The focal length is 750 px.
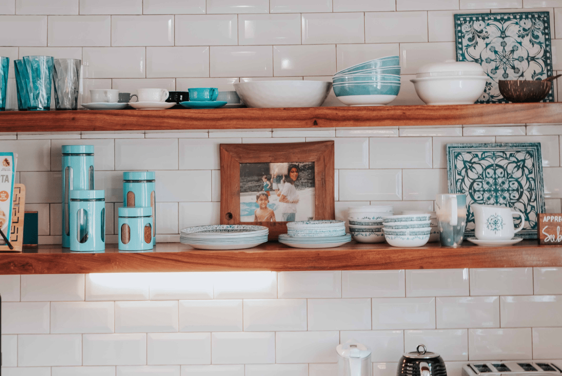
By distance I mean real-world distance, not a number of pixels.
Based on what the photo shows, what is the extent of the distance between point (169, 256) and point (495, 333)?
1128mm

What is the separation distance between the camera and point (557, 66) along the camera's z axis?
253 cm

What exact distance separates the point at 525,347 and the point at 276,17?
1407mm

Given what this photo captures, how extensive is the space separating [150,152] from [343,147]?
2.17 ft

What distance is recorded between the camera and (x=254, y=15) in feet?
8.45

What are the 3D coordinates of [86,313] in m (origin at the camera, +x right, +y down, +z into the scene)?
(-0.65, 0.42, 2.60)

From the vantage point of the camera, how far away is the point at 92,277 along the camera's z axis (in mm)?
2604

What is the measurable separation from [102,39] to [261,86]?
653mm

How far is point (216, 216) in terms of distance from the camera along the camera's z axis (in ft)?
8.52

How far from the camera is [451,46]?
255 cm

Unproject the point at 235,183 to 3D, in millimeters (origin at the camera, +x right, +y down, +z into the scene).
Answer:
(-154, -16, 2577)

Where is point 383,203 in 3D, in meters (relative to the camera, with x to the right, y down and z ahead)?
(0.35, 0.05, 2.59)

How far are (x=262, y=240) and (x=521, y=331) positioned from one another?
3.09ft

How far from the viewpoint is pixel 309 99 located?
2325 millimetres

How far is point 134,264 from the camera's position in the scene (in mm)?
2308

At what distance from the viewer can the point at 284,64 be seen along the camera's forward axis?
8.46 ft

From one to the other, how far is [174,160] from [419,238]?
868 millimetres

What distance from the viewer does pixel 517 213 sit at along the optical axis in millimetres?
2525
